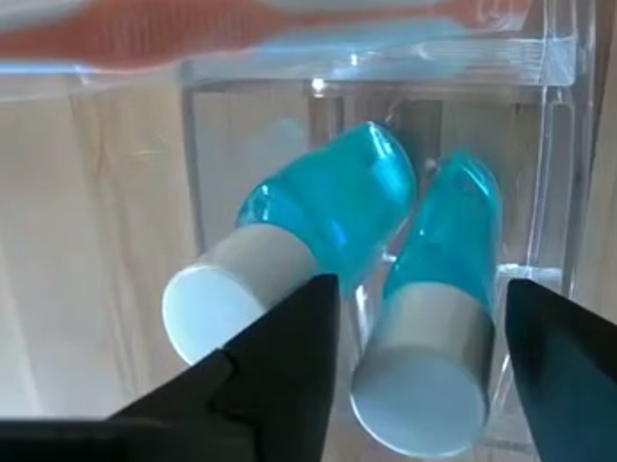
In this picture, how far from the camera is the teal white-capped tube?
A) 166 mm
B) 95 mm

B

